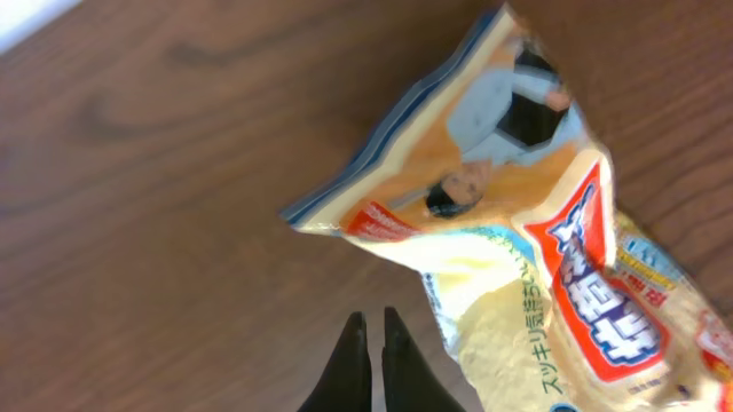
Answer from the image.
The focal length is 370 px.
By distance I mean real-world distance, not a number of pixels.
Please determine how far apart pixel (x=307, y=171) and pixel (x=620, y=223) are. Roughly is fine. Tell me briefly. Best guess: 16 cm.
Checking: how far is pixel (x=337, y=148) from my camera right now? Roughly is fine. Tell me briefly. It's 21 cm away.
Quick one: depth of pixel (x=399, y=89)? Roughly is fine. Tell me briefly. Maybe 21 cm.
